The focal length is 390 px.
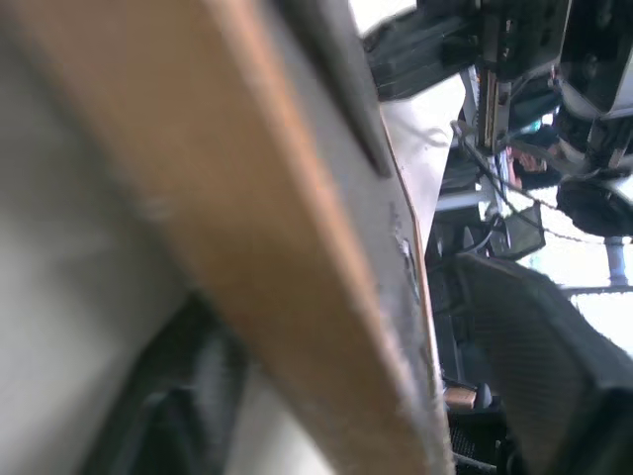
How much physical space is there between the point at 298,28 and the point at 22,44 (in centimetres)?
5.4

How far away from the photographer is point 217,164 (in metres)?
0.061

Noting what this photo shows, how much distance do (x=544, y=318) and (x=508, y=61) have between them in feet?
0.437

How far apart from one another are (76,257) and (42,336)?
0.58 inches

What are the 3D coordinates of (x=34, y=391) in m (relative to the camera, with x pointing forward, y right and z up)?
(0.063, -0.046, -0.025)

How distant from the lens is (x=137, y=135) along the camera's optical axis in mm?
61

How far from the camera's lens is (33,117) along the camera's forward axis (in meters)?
0.071

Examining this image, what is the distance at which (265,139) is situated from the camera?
0.194 feet

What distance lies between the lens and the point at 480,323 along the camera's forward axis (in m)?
0.085

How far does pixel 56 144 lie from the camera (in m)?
0.073

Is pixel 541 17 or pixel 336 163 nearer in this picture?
pixel 336 163

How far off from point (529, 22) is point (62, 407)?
18.9cm

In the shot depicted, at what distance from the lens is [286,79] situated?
6.6 cm

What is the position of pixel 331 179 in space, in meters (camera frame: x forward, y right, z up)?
(0.067, 0.003, 0.010)

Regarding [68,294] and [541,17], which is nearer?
[68,294]

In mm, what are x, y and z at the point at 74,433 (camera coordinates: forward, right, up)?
(66, -41, -33)

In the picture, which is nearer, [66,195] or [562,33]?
[66,195]

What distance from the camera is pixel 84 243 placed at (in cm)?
7.3

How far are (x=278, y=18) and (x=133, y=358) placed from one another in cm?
7.0

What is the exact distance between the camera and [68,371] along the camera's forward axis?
0.066 metres
